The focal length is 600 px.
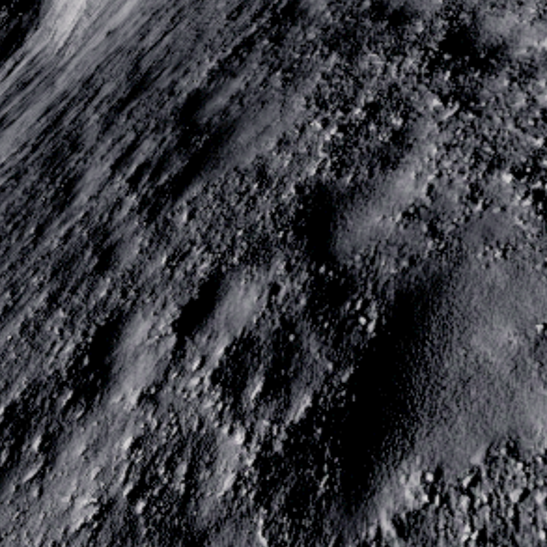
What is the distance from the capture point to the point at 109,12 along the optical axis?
58.3ft

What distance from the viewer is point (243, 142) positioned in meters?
6.39

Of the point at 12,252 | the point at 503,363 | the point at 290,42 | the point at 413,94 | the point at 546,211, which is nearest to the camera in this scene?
the point at 503,363

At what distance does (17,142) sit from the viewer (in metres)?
12.7

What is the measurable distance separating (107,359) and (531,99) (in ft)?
12.7

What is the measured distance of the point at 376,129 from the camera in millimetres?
5007

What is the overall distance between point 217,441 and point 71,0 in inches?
1069

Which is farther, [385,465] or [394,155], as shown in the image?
[394,155]

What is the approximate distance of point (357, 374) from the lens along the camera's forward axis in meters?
3.43

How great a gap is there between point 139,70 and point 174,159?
4.56 metres

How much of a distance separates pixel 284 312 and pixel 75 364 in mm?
2163

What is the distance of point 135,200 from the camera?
7.00 metres

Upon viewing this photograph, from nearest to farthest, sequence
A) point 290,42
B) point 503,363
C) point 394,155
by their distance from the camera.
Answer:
point 503,363, point 394,155, point 290,42

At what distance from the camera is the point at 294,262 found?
4.46 meters

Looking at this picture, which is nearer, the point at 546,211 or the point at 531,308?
the point at 531,308

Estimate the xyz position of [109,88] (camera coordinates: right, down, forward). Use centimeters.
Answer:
(-312, -357, 1125)

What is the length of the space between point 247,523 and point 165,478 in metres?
0.76

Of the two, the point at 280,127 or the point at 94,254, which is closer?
the point at 280,127

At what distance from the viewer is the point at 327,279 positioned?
13.5 feet

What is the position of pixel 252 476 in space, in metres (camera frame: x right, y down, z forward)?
(-0.10, 1.07, 3.42)

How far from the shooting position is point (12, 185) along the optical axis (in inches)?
413

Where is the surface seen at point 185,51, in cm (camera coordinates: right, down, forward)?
(-151, -387, 1001)

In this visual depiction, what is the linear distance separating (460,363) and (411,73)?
3.22m
